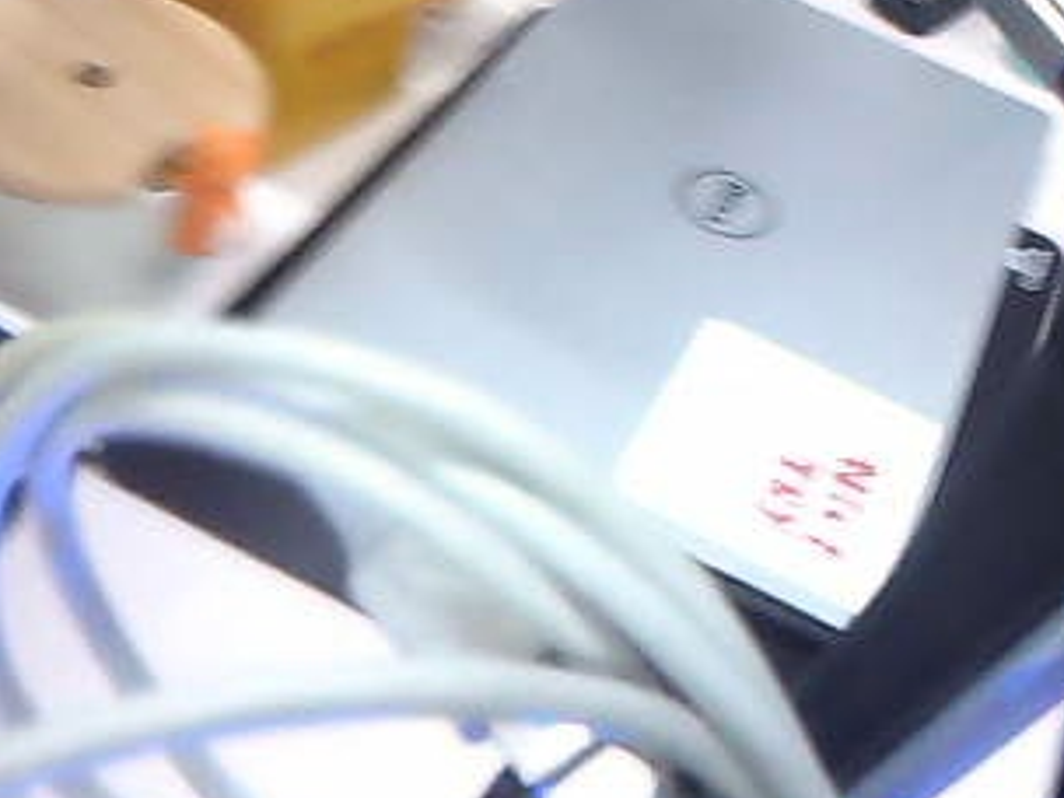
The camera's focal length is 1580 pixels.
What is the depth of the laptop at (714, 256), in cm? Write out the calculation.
Actual size ~ 22.8 cm
Edge pixels: (443, 121), (968, 384)
Size in pixels = sqrt((968 - 443)**2 + (384 - 121)**2) = 587 px
Depth = focal length * actual size / size in pixels = 1580 * 22.8 / 587 = 61.4 cm
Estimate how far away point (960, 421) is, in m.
0.59
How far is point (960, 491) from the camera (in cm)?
12.4
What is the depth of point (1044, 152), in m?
0.73
